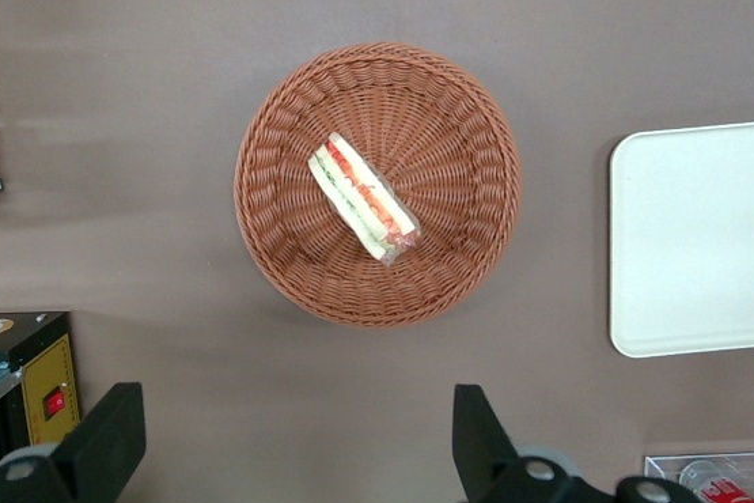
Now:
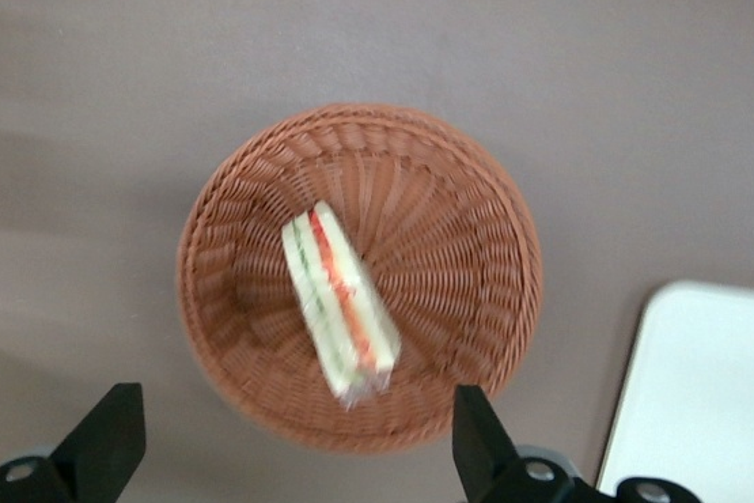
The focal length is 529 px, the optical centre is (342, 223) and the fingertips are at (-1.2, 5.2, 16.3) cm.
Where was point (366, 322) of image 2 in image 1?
[387, 205]
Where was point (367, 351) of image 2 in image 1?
[392, 224]
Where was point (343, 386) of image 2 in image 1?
[381, 253]
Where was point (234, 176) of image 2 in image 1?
[263, 126]
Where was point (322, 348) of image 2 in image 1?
[359, 232]
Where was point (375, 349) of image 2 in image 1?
[398, 221]
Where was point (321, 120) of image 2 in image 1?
[317, 67]
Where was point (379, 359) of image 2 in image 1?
[403, 227]
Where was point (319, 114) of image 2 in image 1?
[315, 63]
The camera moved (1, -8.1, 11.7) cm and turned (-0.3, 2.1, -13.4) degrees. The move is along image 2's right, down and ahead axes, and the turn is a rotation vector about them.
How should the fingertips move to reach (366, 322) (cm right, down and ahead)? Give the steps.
In image 1: (387, 205)
Lens distortion: small
With the camera's turn undone = (387, 205) rotated by (0.3, -2.1, 13.4) degrees = (371, 211)
Parallax in y = 211 − 322 = -111 px
Pixels from centre = 211 − 223 = -12 px
Depth = (focal length × move down − pixels from centre × move ahead) / parallax = (529 × (-8.1) − (-12) × 11.7) / (-111) = (-4284.9 − (-140.4)) / (-111) = -4144.5 / (-111) = 37.3 cm
Right of the camera = (x − centre x) × depth / focal length = (366 − 342) × 37.3 / 529 = 1.7 cm
Down from the camera = (y − centre y) × depth / focal length = (322 − 223) × 37.3 / 529 = 7.0 cm
Offset = (right, down, depth) − fingertips = (1.7, 7.0, 37.3) − (-1.2, 5.2, 16.3) = (2.9, 1.8, 21.0) cm
Between the fingers? no
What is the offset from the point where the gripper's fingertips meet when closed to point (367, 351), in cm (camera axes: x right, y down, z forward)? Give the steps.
In image 1: (392, 224)
Lens distortion: small
With the camera's turn undone = (392, 224) rotated by (0.3, -2.1, 13.4) degrees = (371, 231)
Parallax in y = 231 − 351 = -120 px
Pixels from centre = 231 − 223 = 8 px
Depth = (focal length × move down − pixels from centre × move ahead) / parallax = (529 × (-8.1) − 8 × 11.7) / (-120) = (-4284.9 − 93.6) / (-120) = -4378.5 / (-120) = 36.5 cm
Right of the camera = (x − centre x) × depth / focal length = (367 − 342) × 36.5 / 529 = 1.7 cm
Down from the camera = (y − centre y) × depth / focal length = (351 − 223) × 36.5 / 529 = 8.8 cm
Offset = (right, down, depth) − fingertips = (1.7, 8.8, 36.5) − (-1.2, 5.2, 16.3) = (2.9, 3.6, 20.2) cm
Between the fingers? no
